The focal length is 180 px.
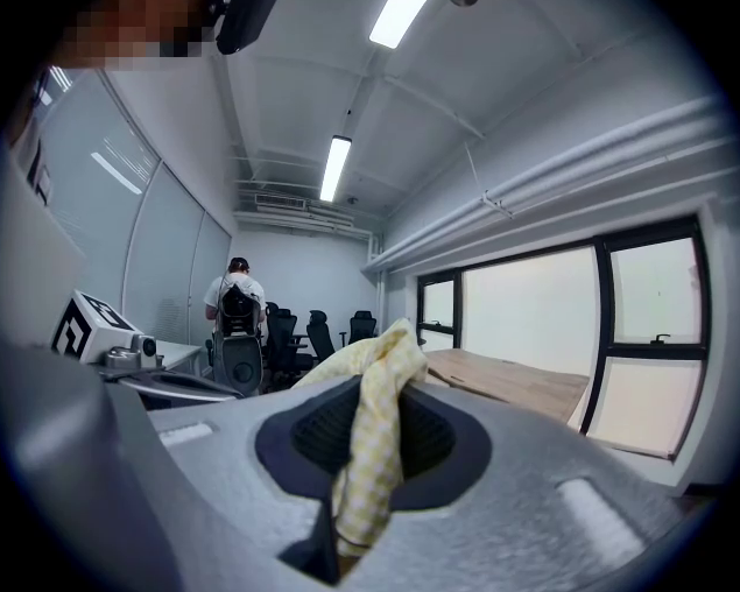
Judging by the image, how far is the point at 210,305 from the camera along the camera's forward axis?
1.143 metres

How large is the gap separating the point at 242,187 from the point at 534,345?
17.209 feet

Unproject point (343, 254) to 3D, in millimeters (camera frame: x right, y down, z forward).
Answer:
(-615, -946, 3914)

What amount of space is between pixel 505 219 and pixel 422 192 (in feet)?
5.527

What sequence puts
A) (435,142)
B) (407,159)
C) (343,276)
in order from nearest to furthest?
(435,142) → (407,159) → (343,276)

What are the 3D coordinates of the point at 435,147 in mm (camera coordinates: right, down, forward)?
(911, -2085, 1911)

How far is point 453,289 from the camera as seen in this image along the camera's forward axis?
248.4 centimetres

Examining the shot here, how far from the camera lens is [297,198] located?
9.450ft

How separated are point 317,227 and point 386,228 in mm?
1565

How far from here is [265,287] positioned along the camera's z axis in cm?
327.9

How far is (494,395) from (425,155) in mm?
2952

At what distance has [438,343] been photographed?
110.27 inches

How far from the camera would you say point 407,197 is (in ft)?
9.980

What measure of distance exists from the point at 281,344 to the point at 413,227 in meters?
2.768

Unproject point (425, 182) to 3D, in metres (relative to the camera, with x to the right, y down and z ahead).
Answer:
(0.919, -1.872, 2.496)

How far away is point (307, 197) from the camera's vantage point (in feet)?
10.989

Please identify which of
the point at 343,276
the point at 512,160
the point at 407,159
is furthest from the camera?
the point at 343,276

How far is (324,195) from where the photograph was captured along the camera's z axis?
244.2cm

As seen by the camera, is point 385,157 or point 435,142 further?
point 385,157

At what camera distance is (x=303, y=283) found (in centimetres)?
357.3

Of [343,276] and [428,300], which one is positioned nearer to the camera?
[428,300]

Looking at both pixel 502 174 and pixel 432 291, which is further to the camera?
pixel 432 291

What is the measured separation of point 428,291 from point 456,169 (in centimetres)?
208.3
